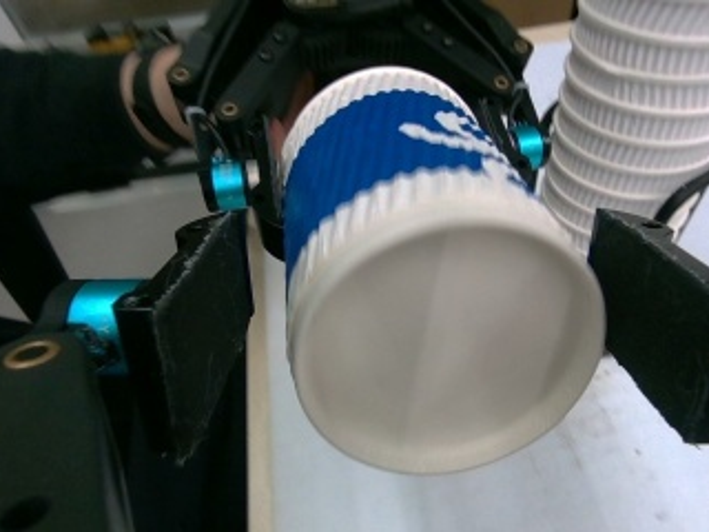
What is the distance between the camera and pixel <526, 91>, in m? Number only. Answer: 0.167
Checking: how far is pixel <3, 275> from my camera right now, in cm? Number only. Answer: 47.1
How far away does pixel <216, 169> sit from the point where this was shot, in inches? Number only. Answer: 6.0
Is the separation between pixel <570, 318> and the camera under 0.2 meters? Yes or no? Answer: Yes
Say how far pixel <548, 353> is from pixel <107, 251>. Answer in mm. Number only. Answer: 1439
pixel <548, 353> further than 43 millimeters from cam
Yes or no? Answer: Yes
